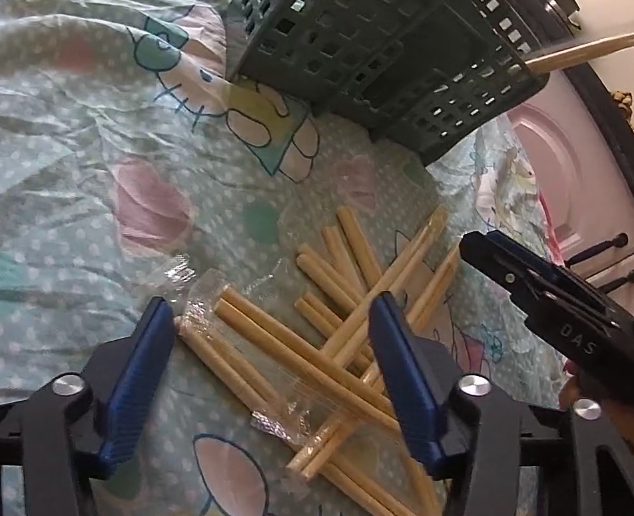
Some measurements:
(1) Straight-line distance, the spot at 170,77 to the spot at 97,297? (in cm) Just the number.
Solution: 10.3
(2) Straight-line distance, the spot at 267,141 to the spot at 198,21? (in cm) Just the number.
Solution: 8.4
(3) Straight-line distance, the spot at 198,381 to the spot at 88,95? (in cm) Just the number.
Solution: 11.2
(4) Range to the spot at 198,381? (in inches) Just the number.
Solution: 4.8
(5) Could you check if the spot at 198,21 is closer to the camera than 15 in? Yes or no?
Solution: yes
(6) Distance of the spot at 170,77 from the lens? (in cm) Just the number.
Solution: 15.8
